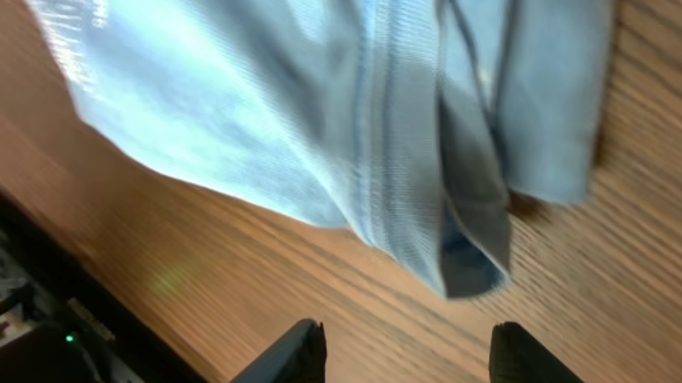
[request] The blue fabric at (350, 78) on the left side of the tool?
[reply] yes
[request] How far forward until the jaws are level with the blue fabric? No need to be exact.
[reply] 55 millimeters
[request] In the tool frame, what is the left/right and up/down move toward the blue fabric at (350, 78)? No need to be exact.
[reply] left: 16 millimeters, then up: 45 millimeters
